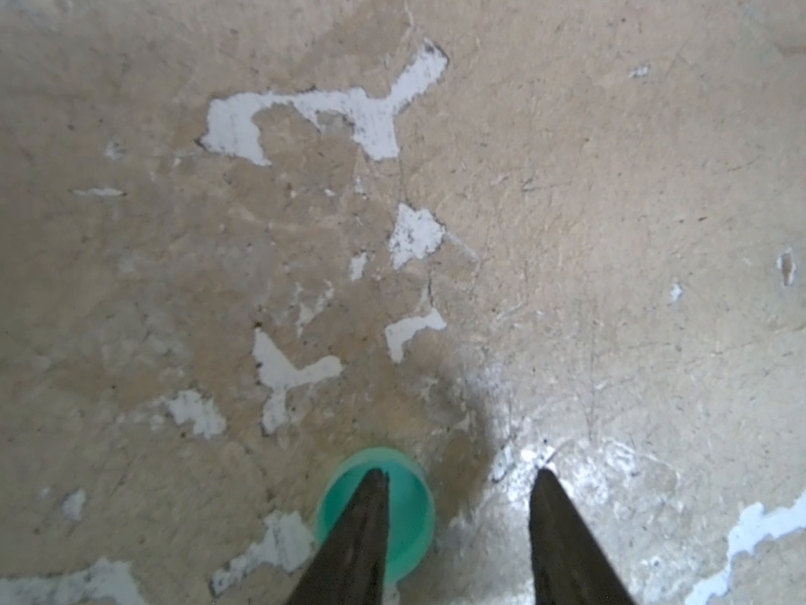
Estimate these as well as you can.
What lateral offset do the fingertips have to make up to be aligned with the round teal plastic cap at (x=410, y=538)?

0.012 m to the left.

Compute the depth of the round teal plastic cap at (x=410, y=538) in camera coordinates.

0.101 m.

